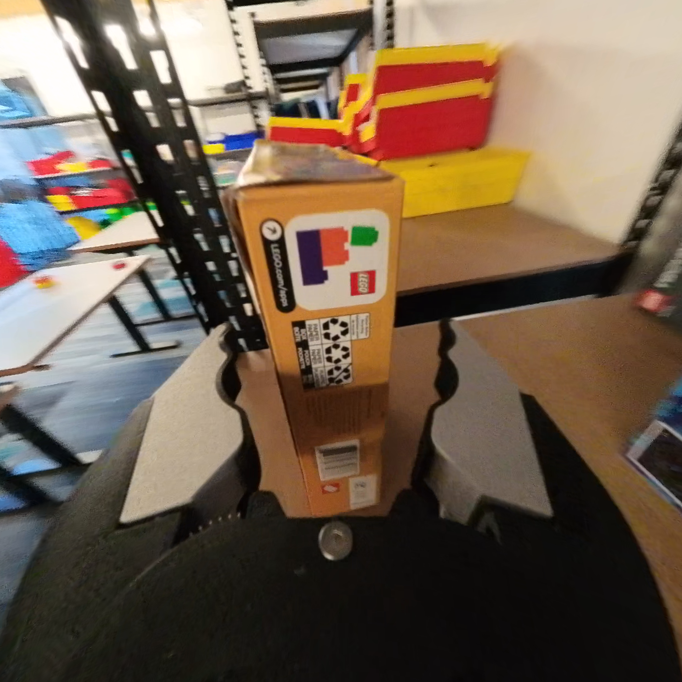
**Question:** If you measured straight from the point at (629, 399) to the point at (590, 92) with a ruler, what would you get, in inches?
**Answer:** 22.0 inches

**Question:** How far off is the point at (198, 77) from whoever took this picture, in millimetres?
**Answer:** 4206 millimetres

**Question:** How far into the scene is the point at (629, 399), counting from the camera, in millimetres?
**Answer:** 234 millimetres

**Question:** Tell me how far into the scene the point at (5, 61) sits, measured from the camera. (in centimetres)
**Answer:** 384.3 centimetres

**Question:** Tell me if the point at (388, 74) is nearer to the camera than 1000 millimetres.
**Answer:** yes

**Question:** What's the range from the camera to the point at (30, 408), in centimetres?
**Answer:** 202.8 centimetres

